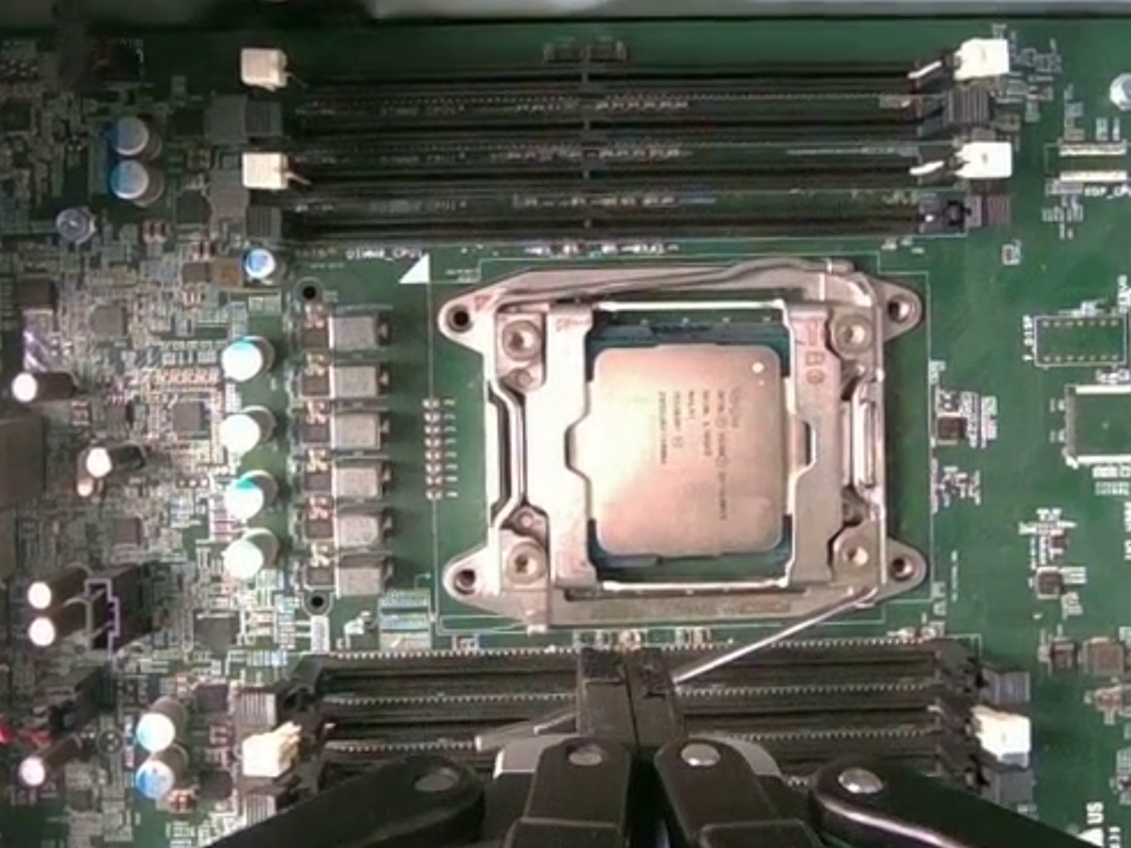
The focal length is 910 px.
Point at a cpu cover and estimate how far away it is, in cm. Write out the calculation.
Location: (844, 452)
Opposite edges: (485, 449), (884, 446)
Apparent span = √((884 − 485)² + (449 − 446)²) = 399 px
Physical span ≈ 8.3 cm
Distance = focal length × physical span / apparent span = 910 × 8.3 / 399 = 18.9 cm
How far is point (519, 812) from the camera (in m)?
0.096
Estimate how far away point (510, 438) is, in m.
0.190
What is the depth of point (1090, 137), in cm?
19.7
